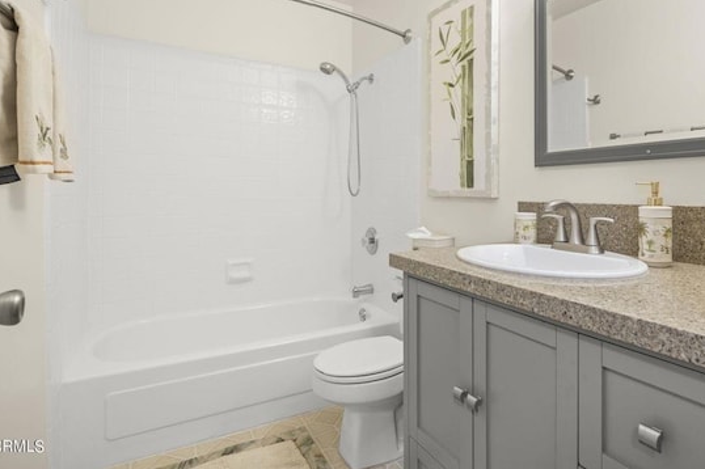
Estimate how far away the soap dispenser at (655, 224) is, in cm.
103.2
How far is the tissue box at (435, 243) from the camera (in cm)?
186.9
